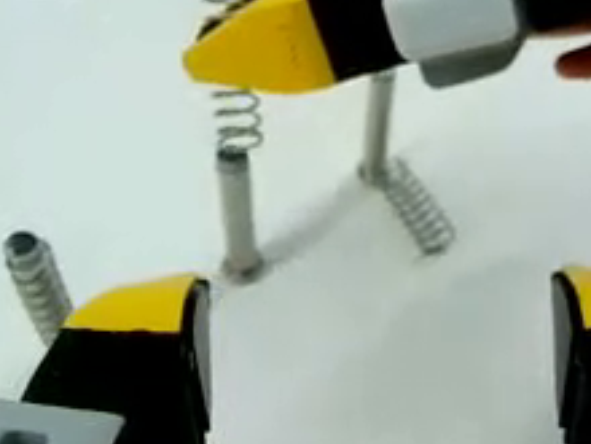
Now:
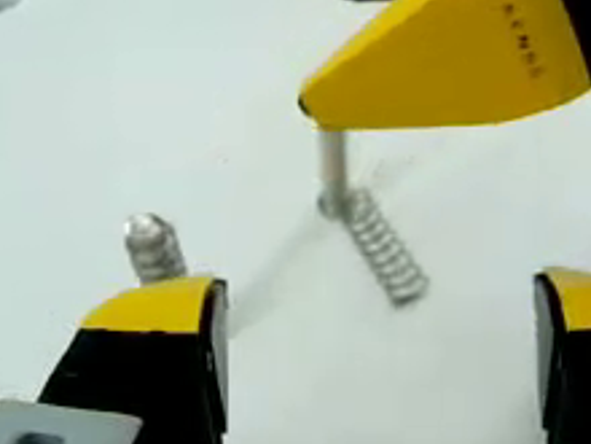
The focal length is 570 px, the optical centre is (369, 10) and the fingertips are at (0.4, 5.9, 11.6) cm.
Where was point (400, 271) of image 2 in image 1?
[430, 225]
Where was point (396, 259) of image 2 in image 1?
[426, 216]
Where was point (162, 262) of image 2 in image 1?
[241, 190]
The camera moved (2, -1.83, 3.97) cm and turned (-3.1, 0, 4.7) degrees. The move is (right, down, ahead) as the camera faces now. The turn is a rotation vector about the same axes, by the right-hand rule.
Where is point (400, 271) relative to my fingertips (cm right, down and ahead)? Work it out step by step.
In image 1: (430, 225)
Lens distortion: too large to triangulate
Depth by eye ≈ 19.1 cm
Right of the camera ≈ 1.1 cm
Down from the camera ≈ 9.4 cm
From the fingertips = (right, down, depth) - fingertips = (1.1, 9.4, 19.1) - (0.4, 5.9, 11.6) = (0.7, 3.5, 7.5) cm
Between the fingers? no
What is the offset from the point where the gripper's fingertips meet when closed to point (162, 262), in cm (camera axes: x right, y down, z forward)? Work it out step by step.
In image 1: (241, 190)
Lens distortion: too large to triangulate
Depth by eye ≈ 14.4 cm
Right of the camera ≈ -5.9 cm
Down from the camera ≈ 7.2 cm
From the fingertips = (right, down, depth) - fingertips = (-5.9, 7.2, 14.4) - (0.4, 5.9, 11.6) = (-6.3, 1.3, 2.8) cm
Between the fingers? no
